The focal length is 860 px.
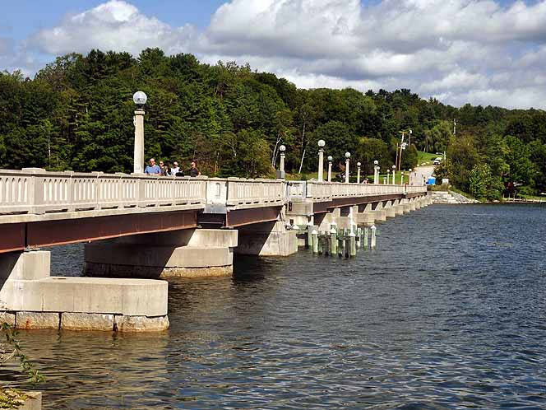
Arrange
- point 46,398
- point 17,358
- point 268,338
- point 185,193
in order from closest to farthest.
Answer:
1. point 46,398
2. point 17,358
3. point 268,338
4. point 185,193

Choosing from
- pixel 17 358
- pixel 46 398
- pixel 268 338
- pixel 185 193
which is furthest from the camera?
pixel 185 193

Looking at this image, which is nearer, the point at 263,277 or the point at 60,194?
the point at 60,194

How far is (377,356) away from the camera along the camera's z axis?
66.8ft

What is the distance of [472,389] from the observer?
1766cm

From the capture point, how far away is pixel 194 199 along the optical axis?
32.4 metres

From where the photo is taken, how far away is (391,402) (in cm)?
1643

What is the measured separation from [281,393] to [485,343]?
785 cm

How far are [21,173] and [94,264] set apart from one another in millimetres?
13136

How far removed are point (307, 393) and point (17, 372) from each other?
5.83 m

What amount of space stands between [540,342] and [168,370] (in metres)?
10.4

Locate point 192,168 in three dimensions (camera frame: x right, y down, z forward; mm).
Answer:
(-3572, -1630, 38296)

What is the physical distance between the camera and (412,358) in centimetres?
2023

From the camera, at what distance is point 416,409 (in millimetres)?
16029

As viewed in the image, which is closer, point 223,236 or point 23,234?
point 23,234

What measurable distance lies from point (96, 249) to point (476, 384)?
17976 millimetres

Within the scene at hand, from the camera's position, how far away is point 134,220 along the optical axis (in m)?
26.8

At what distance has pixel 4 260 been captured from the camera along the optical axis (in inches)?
791

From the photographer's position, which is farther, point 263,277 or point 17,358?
point 263,277

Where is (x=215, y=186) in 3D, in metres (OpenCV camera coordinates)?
(-2.24, -0.73, 33.77)

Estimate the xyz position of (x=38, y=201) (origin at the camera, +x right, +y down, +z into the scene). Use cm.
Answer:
(-550, -9, 2011)

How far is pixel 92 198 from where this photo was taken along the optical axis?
912 inches

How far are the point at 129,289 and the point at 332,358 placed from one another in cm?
504
